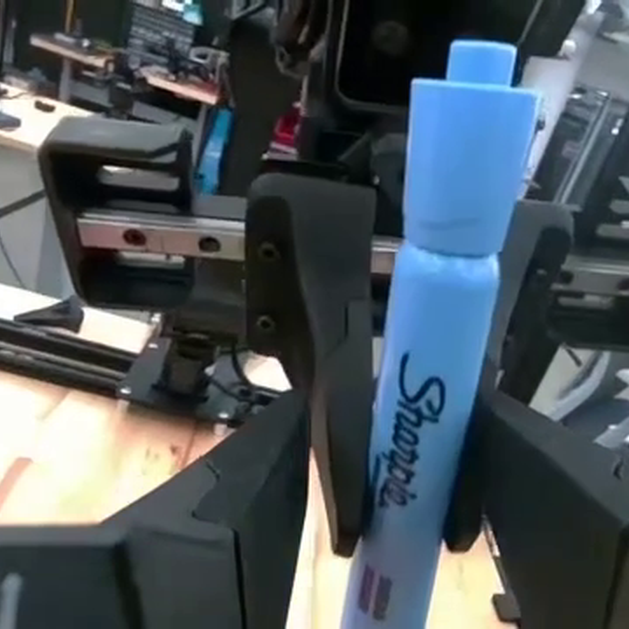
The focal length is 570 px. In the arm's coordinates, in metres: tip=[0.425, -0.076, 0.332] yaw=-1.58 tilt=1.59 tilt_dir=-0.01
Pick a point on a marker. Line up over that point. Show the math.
Marker: pixel (430, 350)
Where the gripper would land: (391, 428)
Error right in the image: about -0.004 m
Error up in the image: about -0.016 m, ignoring height (the point only appears above the landing spot because of the viewpoint)
Image right, in the arm's axes = (cos(yaw), sin(yaw)) = (cos(-1.58), sin(-1.58)) = (-0.009, -1.000)
Image up, in the arm's axes = (-sin(yaw), cos(yaw)) = (1.000, -0.009)
Move = error right * image right + error up * image up = -0.004 * (-0.009, -1.000) + (-0.016) * (1.000, -0.009) = (-0.016, 0.004) m
Goal = tip + move = (0.425, -0.076) + (-0.016, 0.004) = (0.409, -0.072) m
Distance to move = sqrt((-0.016)^2 + 0.004^2) = 0.016 m
Lined up to begin with (within 0.02 m)? 0.016 < 0.02, so yes
